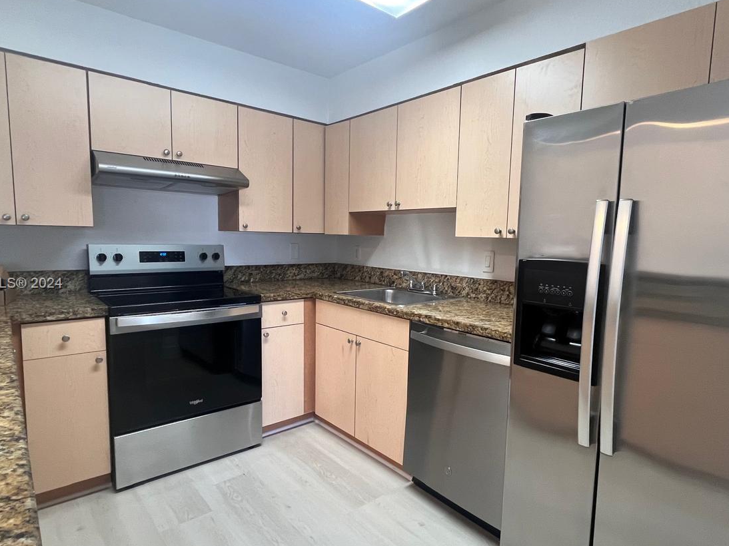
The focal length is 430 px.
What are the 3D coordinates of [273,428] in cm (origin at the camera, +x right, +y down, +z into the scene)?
(-57, 99, 274)

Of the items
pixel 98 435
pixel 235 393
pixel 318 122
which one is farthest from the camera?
pixel 318 122

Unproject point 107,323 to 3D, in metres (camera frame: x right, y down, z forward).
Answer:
(-1.20, 0.24, 2.07)

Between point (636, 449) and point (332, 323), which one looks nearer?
point (636, 449)

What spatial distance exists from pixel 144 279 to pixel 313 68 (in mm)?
1863

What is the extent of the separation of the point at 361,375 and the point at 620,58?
1.89 meters

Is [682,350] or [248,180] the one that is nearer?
[682,350]

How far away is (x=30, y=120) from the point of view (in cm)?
213

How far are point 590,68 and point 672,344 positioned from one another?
3.82ft

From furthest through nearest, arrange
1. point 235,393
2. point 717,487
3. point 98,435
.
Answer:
1. point 235,393
2. point 98,435
3. point 717,487

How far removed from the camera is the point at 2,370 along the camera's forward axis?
45.1 inches

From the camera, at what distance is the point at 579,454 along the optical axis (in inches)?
52.9

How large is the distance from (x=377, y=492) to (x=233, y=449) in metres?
0.89

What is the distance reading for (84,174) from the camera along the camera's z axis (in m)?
2.27

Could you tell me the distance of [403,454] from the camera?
2175 millimetres

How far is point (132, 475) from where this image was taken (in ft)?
7.11

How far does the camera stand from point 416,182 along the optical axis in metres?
2.47

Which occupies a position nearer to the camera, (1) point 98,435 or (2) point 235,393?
(1) point 98,435

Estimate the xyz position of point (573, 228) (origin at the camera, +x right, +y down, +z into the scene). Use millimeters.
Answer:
(666, -139, 1344)

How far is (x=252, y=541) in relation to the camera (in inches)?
70.9

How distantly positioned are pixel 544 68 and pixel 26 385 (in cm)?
264

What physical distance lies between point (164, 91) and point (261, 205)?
812mm

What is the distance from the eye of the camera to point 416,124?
2.46m
